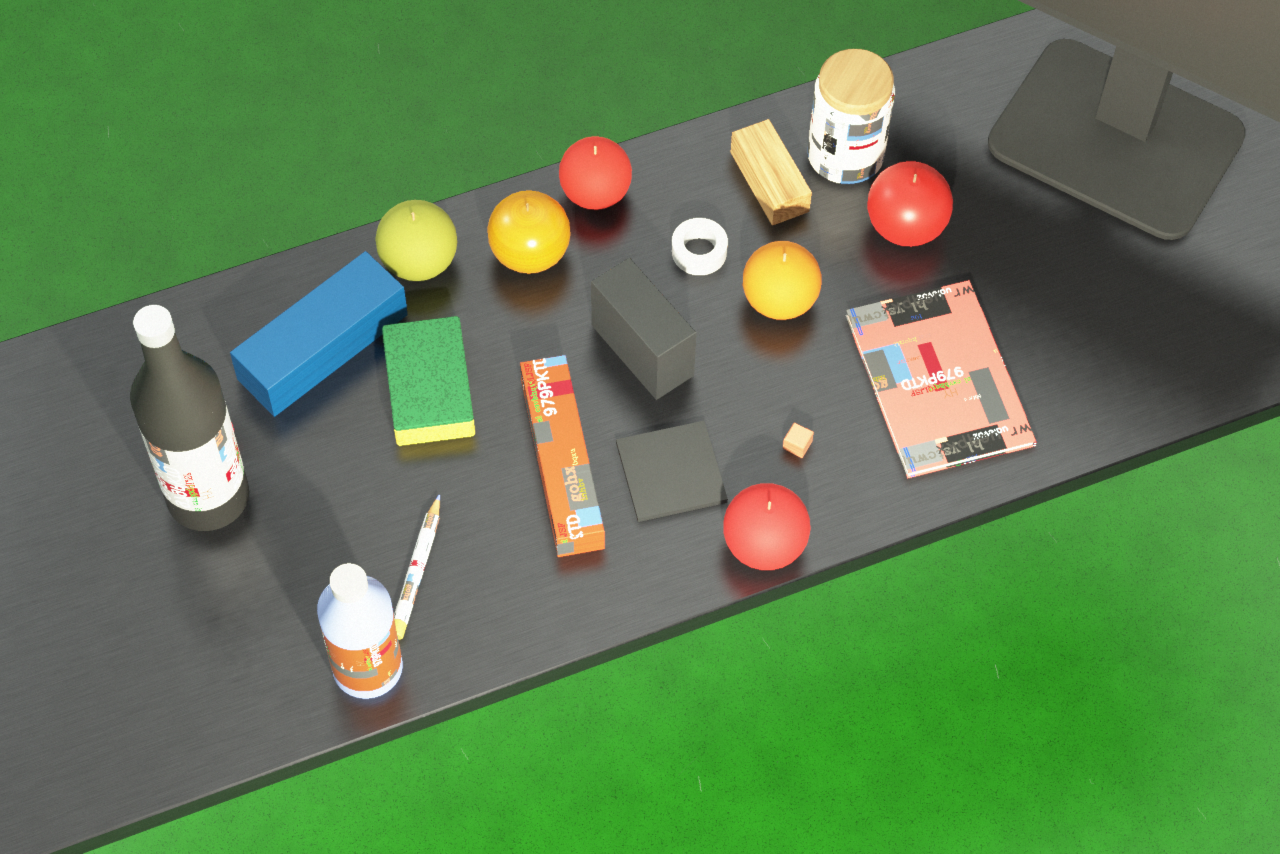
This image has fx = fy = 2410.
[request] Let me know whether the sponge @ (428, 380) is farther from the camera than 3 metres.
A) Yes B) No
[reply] B
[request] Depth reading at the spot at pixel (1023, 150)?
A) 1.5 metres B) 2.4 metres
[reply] B
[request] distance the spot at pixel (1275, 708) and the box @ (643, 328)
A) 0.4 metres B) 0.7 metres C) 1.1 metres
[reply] C
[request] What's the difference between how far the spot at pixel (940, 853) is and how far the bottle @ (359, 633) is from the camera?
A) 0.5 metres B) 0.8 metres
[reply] B
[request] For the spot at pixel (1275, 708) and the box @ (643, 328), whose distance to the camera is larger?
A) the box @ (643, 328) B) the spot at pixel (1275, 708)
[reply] B
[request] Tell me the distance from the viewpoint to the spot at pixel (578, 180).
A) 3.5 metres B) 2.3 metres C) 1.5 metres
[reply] B
